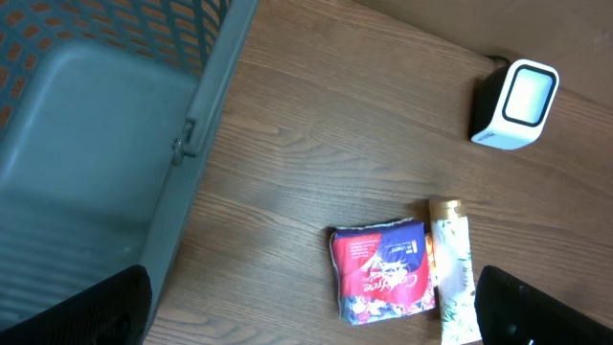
For this image, is the camera closer to point (102, 157) or not, when compared with point (393, 28)? True or false?
Answer:
True
Point (530, 78) and point (329, 299): distance (centimetres)? No need to be exact.
Answer:
~44 cm
What's the range from the camera to point (329, 270) (centimetres)? No need to be exact.
Answer:
~46 cm
For this image, is the camera closer to point (59, 163) or not, when compared with point (530, 78)? True or false?
Answer:
True
